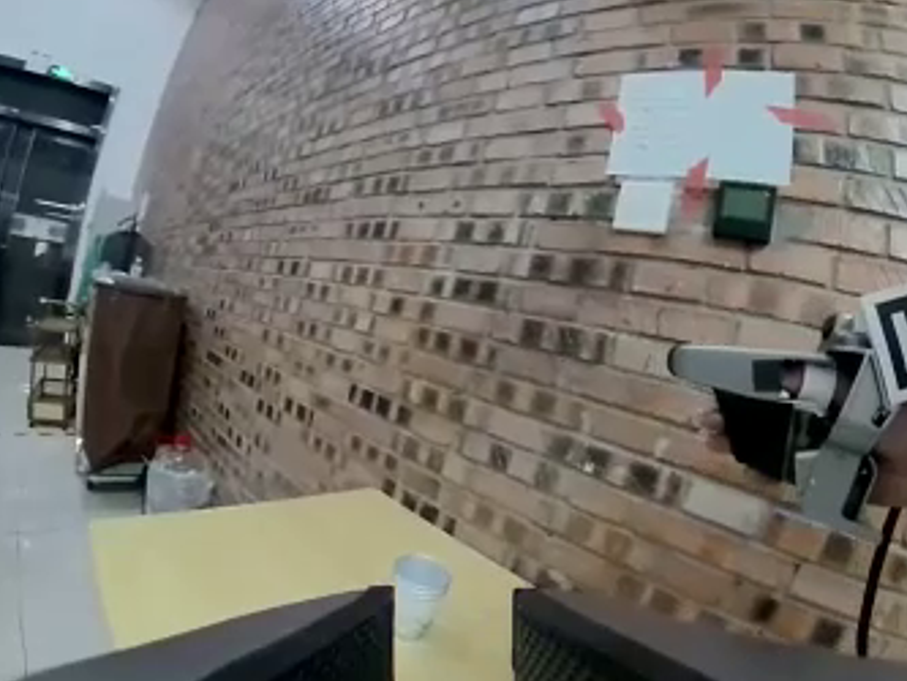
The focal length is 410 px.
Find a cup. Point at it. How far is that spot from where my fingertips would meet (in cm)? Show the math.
Where the fingertips would meet: pixel (474, 582), depth ≈ 11.0 cm
Cup: pixel (415, 614), depth ≈ 46.4 cm
Forward = object depth - fingertip depth = 46.4 - 11.0 = 35.4 cm
Right of the fingertips ≈ -4.6 cm
Down from the fingertips ≈ 21.5 cm
Straight-line distance = √(forward² + right² + down²) = √(35.4² + (-4.6)² + 21.5²) = 41.7 cm
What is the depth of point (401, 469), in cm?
91.8
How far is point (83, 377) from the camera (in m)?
1.52
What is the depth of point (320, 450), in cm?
112.3
